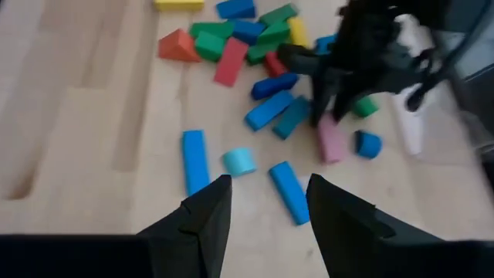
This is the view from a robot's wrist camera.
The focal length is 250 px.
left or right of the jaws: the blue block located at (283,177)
right
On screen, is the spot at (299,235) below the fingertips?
yes
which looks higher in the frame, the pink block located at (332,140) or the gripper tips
the pink block located at (332,140)
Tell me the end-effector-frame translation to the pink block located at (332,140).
0.103 m to the right, 0.066 m down, 0.229 m forward
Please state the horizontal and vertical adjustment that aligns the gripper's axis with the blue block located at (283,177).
0.030 m to the right, 0.093 m down
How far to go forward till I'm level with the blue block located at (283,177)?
0.173 m
